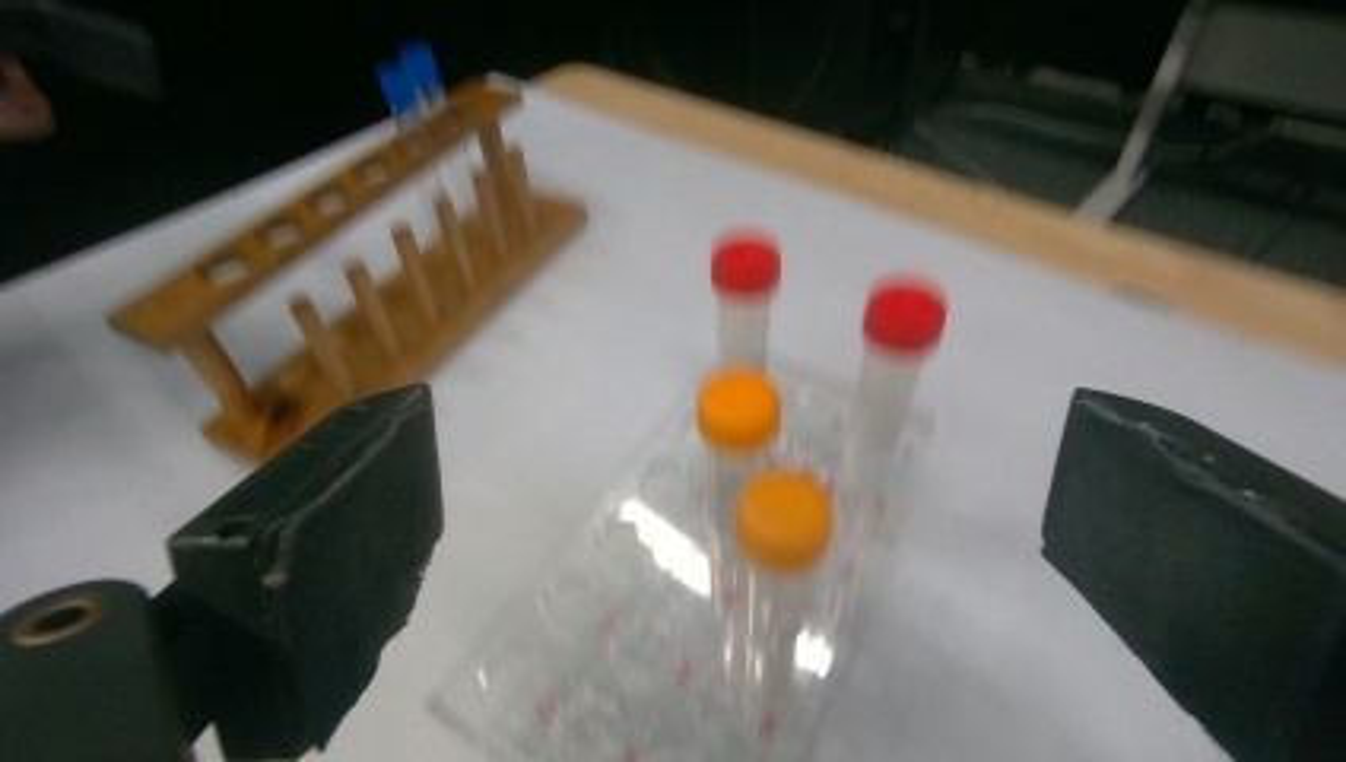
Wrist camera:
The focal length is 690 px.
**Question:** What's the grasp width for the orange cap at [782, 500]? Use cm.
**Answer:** around 1.9 centimeters

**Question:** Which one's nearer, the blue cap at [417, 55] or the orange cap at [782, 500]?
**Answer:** the orange cap

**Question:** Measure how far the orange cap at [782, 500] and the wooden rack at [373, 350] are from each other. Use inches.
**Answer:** around 10.8 inches

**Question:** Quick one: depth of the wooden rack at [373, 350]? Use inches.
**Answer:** around 13.9 inches

